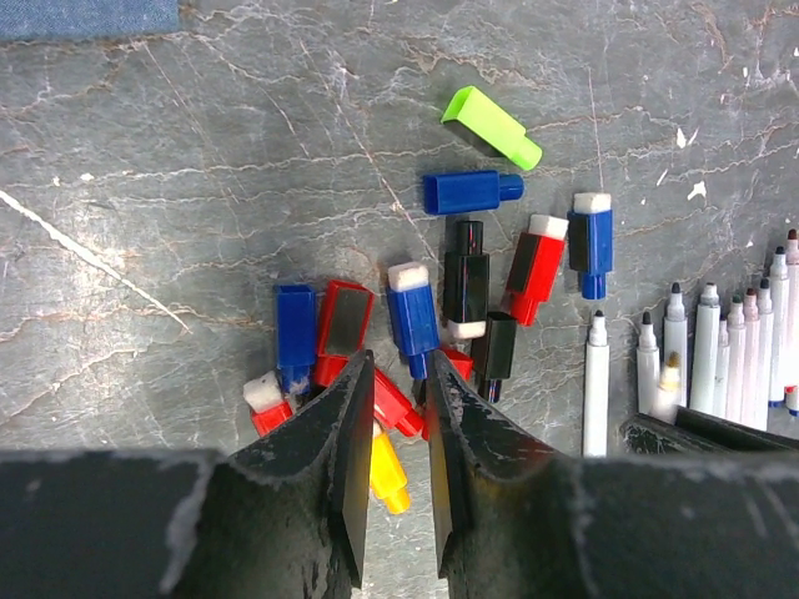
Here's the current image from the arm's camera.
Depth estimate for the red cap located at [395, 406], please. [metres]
0.165
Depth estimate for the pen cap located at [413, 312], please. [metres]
0.161
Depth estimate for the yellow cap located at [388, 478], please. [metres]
0.172
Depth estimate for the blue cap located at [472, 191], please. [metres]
0.159
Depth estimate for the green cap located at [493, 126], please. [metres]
0.155
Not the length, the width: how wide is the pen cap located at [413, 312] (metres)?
0.016
